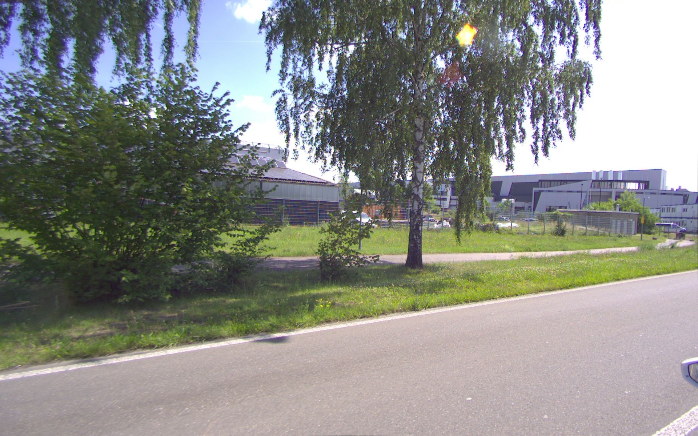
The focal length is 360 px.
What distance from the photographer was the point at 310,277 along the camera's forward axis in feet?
29.5

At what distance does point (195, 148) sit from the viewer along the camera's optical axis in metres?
6.78

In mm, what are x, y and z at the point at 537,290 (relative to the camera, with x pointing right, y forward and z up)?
(3962, 7610, -1426)

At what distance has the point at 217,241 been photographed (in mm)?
5803

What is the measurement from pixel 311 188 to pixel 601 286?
75.6 ft

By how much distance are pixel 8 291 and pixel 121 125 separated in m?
3.11

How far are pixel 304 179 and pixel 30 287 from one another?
23.0 metres

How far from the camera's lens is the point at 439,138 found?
11701 millimetres

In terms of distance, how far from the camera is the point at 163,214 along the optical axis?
19.1ft

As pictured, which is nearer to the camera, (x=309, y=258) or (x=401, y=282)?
(x=401, y=282)

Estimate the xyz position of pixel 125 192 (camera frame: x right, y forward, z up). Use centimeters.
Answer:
(-353, 559, 43)

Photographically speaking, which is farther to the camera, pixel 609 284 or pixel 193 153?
pixel 609 284

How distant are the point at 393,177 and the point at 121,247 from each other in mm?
6846

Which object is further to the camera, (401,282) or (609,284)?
(609,284)

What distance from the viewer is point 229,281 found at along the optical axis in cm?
762

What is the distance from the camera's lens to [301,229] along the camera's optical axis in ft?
63.2

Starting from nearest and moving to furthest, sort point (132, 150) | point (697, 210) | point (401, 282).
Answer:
point (132, 150) → point (401, 282) → point (697, 210)

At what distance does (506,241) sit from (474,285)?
775 inches

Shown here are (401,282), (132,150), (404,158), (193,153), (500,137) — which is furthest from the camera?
(500,137)

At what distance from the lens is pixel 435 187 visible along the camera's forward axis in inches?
464

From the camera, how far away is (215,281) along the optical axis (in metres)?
7.25

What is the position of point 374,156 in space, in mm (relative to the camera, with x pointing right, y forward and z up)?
(560, 8847, 1527)

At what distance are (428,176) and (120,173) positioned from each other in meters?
10.4
